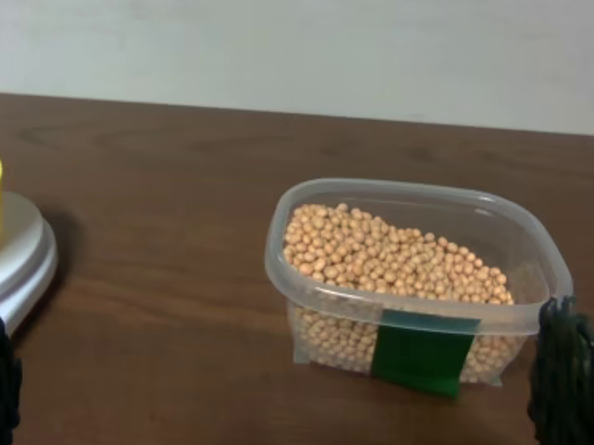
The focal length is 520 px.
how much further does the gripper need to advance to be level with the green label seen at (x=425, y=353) approx. 5.2 inches
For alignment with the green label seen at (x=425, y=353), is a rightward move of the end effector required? yes
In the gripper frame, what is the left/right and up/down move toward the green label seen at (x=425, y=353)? 3.2 inches to the right; 4.6 inches down
